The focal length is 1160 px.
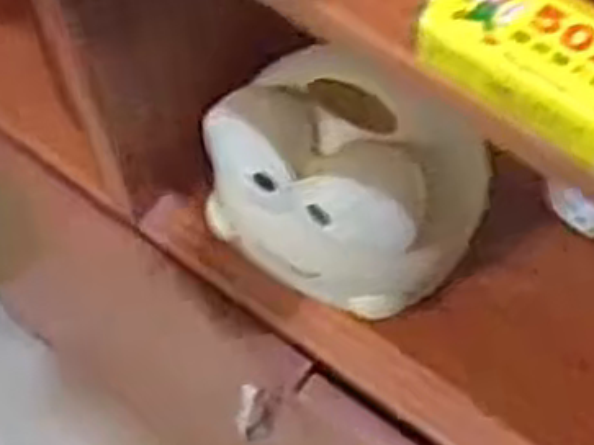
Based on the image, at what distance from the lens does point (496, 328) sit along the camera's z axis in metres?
0.756

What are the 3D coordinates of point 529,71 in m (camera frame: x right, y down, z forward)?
(0.069, -0.045, 0.342)

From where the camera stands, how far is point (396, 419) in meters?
0.728

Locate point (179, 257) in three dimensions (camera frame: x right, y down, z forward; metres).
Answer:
(-0.076, 0.022, 0.754)

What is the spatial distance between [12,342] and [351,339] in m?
0.835

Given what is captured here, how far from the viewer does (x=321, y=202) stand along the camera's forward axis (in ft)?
2.134

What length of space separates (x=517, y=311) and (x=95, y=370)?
0.785m

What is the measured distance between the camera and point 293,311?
0.741 meters

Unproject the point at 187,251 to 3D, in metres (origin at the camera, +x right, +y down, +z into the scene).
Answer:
(-0.071, 0.018, 0.755)

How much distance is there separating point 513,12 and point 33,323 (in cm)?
119.1

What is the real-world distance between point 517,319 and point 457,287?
0.044m

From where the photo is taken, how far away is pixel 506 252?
29.39 inches

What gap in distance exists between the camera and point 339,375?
2.417 feet

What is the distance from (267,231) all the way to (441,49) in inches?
13.84

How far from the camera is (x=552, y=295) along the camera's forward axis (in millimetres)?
745

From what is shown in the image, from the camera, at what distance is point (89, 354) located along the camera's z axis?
4.632ft

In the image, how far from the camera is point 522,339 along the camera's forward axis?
75.4cm
